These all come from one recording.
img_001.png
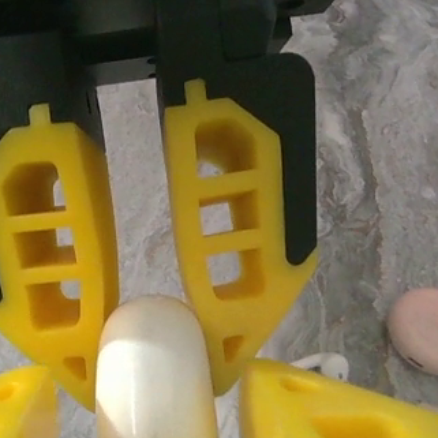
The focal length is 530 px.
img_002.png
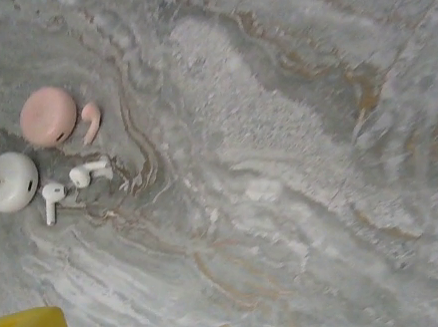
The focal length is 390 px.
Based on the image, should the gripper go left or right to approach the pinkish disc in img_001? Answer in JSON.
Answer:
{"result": "right"}
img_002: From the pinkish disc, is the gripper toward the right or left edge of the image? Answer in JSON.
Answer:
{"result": "right"}
